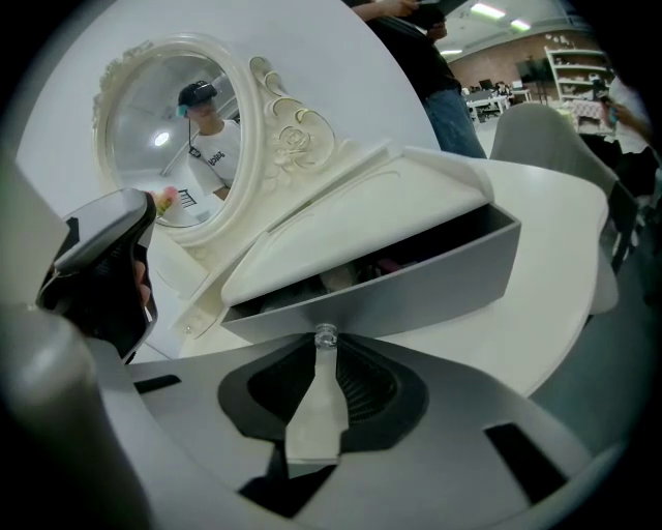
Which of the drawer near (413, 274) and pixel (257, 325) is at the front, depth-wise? drawer near (413, 274)
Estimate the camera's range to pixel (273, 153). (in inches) 11.5
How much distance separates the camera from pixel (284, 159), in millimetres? 304
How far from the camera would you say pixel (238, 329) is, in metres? 0.142
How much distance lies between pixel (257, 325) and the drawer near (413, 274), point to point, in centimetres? 13.6
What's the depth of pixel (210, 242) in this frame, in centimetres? 34.7
